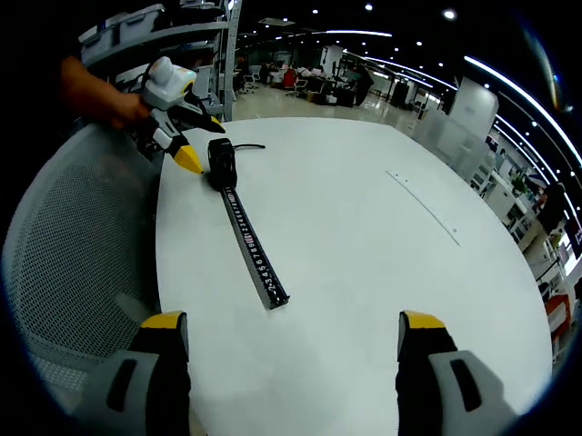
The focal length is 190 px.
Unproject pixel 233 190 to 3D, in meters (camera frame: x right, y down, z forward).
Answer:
(-0.112, -0.062, 0.336)

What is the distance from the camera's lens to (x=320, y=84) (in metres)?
3.752

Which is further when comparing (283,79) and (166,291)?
(283,79)

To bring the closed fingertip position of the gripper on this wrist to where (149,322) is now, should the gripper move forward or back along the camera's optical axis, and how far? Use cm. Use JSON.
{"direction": "back", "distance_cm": 5.0}

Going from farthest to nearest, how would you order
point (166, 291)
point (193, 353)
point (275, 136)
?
point (275, 136)
point (166, 291)
point (193, 353)

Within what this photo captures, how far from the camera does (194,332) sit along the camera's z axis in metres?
0.179

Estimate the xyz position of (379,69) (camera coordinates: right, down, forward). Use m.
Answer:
(2.657, -4.833, 4.083)

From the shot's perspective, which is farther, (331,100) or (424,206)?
(331,100)

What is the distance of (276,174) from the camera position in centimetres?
40.7

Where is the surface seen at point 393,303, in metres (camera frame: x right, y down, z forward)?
(0.146, 0.118, 0.240)

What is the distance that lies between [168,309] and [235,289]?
0.319ft

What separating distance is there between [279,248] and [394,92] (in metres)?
6.801

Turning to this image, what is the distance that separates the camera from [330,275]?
262 mm

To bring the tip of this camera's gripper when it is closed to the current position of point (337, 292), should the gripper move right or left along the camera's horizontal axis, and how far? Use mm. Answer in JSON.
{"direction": "right", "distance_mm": 55}

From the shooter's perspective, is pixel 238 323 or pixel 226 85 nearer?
pixel 238 323

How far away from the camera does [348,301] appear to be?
23.8cm

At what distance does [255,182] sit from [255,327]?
276 millimetres

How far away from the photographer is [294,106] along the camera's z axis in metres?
3.376

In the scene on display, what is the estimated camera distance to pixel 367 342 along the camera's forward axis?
0.199m

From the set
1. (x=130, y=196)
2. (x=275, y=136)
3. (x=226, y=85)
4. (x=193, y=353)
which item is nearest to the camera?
(x=193, y=353)

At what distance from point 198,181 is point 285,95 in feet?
16.124

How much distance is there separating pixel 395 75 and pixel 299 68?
321.4cm

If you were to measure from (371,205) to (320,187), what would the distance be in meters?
0.116

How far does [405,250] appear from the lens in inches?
12.34

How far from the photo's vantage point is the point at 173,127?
8.82 inches

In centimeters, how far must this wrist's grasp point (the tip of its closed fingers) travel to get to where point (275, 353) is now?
10.5

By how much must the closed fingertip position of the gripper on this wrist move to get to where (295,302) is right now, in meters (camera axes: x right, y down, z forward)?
(-0.003, 0.036, 0.104)
